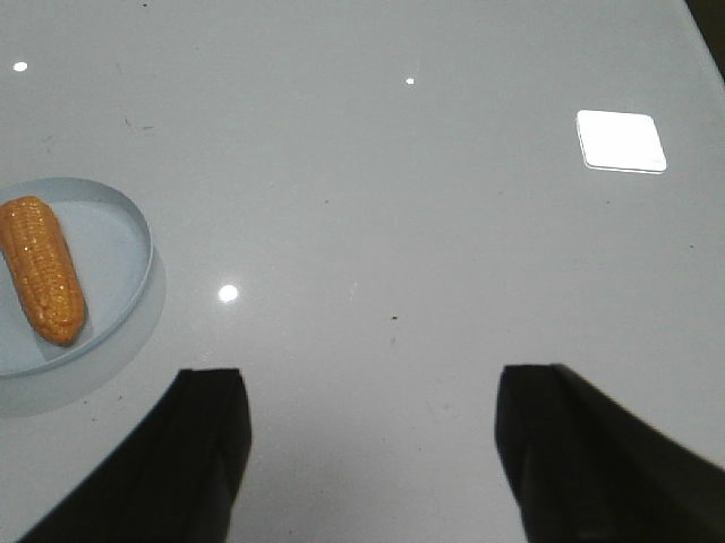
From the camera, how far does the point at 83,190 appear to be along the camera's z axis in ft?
1.636

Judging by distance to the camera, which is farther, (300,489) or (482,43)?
(482,43)

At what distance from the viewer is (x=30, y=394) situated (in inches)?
15.74

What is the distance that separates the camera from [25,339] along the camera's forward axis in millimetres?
423

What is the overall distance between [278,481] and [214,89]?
0.403m

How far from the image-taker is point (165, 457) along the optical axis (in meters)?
0.087

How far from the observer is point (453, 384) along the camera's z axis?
1.353 ft

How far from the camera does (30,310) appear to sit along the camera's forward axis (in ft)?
1.312

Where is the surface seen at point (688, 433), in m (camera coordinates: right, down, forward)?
(0.232, 0.124, 0.397)

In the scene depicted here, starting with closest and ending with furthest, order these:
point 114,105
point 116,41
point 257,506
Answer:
point 257,506
point 114,105
point 116,41

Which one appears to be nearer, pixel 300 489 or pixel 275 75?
pixel 300 489

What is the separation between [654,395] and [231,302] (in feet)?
1.070

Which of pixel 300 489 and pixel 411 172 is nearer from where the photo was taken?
pixel 300 489

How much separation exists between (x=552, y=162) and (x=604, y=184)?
0.171ft

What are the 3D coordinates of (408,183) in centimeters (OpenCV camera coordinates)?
(4.6, -7.0, 52.2)

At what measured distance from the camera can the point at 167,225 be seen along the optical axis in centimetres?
48.7

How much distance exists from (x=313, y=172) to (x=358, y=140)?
6.2 centimetres

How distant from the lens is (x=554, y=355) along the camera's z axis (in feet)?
1.405

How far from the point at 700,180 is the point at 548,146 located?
5.63 inches

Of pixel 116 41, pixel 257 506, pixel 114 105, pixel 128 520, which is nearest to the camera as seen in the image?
pixel 128 520

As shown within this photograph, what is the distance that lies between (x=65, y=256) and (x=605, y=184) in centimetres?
47.3

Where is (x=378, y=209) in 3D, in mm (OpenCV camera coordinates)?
(18, -44, 503)

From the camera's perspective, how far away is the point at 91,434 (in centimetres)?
38.4
